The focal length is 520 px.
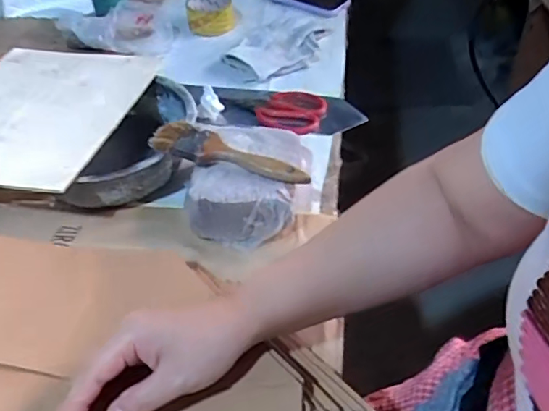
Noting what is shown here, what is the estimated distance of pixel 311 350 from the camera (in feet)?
1.555

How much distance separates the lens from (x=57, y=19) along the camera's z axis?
1078 mm

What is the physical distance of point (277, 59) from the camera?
33.14 inches

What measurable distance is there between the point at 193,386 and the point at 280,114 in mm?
490

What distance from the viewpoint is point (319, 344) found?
490mm

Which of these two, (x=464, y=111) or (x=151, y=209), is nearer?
(x=151, y=209)

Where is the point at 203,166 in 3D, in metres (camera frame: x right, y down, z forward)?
(-0.079, -0.043, 0.587)

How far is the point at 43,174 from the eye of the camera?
1.873ft

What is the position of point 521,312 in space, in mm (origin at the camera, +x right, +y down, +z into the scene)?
(130, 56, 277)

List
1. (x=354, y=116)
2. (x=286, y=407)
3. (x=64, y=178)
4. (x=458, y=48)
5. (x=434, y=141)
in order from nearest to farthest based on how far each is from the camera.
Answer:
1. (x=286, y=407)
2. (x=64, y=178)
3. (x=354, y=116)
4. (x=434, y=141)
5. (x=458, y=48)

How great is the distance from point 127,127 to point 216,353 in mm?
373

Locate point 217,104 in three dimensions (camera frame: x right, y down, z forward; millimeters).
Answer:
(-83, -147, 762)

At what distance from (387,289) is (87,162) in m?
0.366

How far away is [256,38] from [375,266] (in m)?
0.610

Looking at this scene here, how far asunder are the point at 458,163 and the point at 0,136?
531mm

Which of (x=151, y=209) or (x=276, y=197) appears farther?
(x=151, y=209)

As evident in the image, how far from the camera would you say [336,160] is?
0.678m

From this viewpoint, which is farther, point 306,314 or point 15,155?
point 15,155

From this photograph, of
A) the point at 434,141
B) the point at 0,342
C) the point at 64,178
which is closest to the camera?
the point at 0,342

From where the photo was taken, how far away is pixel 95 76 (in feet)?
2.418

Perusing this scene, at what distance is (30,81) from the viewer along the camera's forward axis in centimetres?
72.5

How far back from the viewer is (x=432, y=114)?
6.344 ft

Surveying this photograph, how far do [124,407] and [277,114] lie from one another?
506mm
